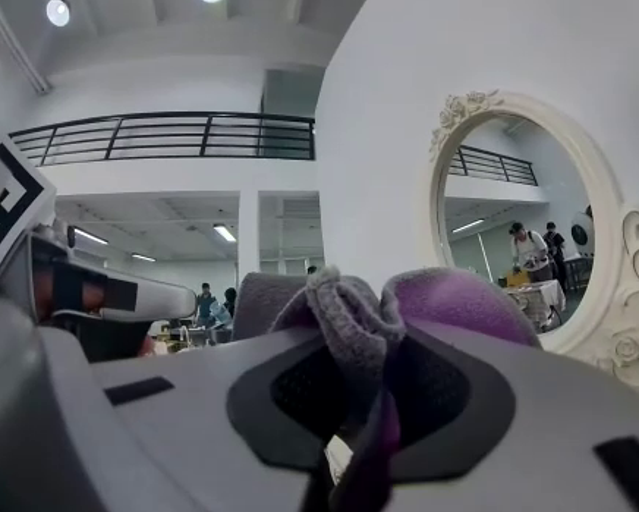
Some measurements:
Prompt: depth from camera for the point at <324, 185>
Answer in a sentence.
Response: In this image, the depth of the point at <324, 185> is roughly 2.41 metres.

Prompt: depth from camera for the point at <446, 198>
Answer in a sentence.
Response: In this image, the depth of the point at <446, 198> is roughly 0.62 metres.

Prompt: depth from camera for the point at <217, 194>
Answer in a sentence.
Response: In this image, the depth of the point at <217, 194> is roughly 2.62 metres.

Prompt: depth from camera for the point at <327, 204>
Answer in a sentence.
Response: In this image, the depth of the point at <327, 204> is roughly 2.28 metres.

